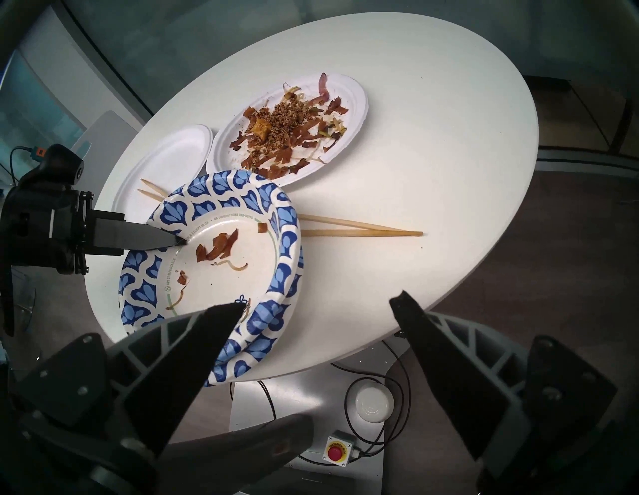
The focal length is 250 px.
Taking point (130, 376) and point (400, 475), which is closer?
point (130, 376)

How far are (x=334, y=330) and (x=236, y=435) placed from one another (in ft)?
1.432

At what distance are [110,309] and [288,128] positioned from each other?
0.376 metres

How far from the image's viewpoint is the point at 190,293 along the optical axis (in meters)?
0.233

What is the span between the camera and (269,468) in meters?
0.457

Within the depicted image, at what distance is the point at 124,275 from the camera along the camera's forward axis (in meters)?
0.207

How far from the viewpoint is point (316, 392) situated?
2.538ft

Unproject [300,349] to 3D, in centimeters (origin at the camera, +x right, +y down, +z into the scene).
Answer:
(-1.4, 9.3, 20.6)

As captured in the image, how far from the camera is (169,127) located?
0.552 meters

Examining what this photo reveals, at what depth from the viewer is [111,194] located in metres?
0.493

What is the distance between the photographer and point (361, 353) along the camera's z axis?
2.626 ft

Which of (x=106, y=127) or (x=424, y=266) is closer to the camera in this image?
(x=424, y=266)

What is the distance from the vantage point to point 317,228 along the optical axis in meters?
0.261

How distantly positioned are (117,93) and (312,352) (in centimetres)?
142.5

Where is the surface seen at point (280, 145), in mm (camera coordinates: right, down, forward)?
(-52, -140, 346)

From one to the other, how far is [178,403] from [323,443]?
33.47 inches

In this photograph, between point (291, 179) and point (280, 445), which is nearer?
point (291, 179)

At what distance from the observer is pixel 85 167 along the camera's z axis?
0.812 m

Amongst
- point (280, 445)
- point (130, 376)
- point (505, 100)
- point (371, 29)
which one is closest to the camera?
point (130, 376)

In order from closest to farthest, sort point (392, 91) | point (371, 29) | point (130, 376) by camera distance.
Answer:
point (130, 376) → point (392, 91) → point (371, 29)

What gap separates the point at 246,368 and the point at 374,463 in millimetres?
742

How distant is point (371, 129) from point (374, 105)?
54 millimetres

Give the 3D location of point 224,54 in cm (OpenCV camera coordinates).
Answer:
(-36.6, -74.7, 86.1)
